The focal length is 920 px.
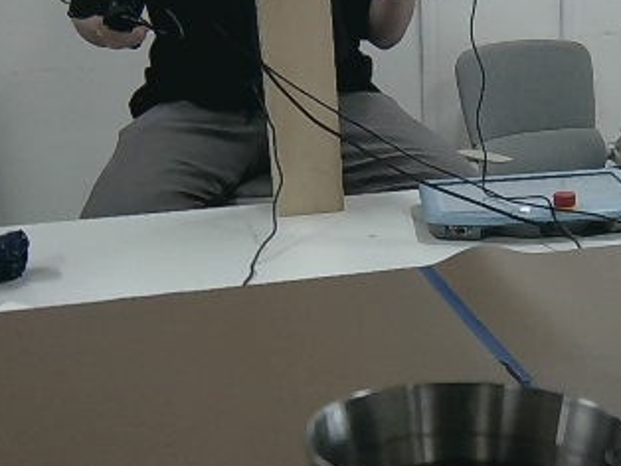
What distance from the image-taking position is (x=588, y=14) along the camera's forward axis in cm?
266.7

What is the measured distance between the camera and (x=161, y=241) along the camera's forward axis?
1.235 metres

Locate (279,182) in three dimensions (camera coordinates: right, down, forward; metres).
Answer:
(-0.042, -0.071, 1.316)

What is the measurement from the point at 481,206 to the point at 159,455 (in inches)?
31.00

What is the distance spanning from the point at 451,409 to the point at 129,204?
1332 mm

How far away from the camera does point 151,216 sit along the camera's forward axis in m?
1.380

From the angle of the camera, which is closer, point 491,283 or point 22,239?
point 491,283

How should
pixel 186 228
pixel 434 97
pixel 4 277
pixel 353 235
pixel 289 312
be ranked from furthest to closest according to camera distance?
1. pixel 434 97
2. pixel 186 228
3. pixel 353 235
4. pixel 4 277
5. pixel 289 312

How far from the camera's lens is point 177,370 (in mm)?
568

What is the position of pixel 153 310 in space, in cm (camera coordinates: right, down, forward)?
(-11.3, 5.7, 67.5)

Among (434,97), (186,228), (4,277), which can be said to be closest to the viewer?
(4,277)

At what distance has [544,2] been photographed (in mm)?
2639

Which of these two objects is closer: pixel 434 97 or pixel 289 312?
pixel 289 312

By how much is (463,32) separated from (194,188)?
134.2 centimetres

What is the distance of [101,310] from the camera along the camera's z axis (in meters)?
0.683

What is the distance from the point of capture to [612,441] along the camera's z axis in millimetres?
152

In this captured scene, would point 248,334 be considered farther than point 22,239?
No

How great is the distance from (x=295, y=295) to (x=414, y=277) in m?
0.094

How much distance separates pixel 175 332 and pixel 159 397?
101mm

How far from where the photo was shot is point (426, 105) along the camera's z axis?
8.728ft

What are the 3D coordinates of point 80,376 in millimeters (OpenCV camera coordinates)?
(-139, 88, 570)

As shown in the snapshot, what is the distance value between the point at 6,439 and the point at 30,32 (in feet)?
6.917

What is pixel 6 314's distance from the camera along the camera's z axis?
2.260 feet
